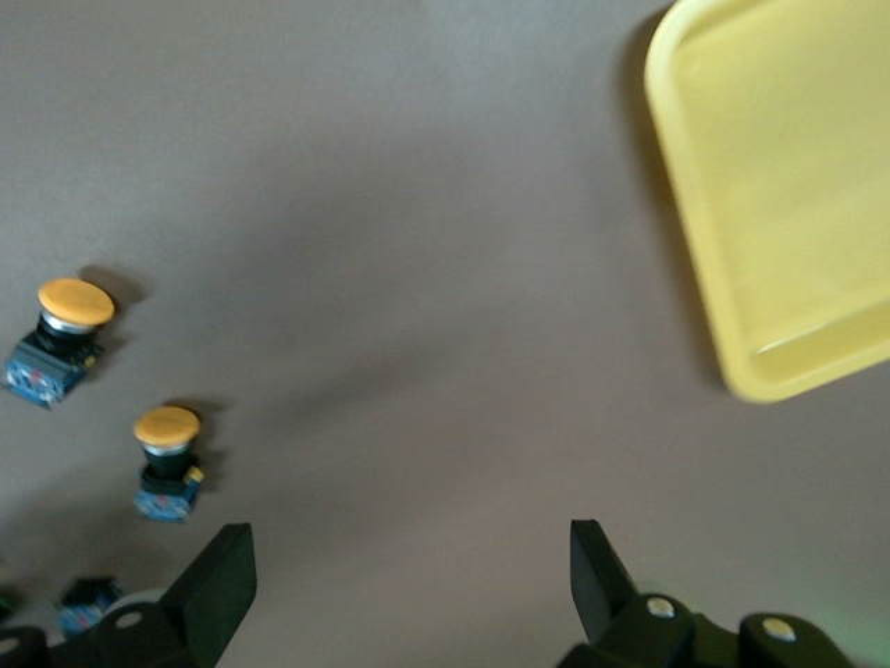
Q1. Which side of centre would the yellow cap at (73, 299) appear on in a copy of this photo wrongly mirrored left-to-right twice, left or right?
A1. left

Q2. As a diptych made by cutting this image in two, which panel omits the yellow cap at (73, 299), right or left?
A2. right

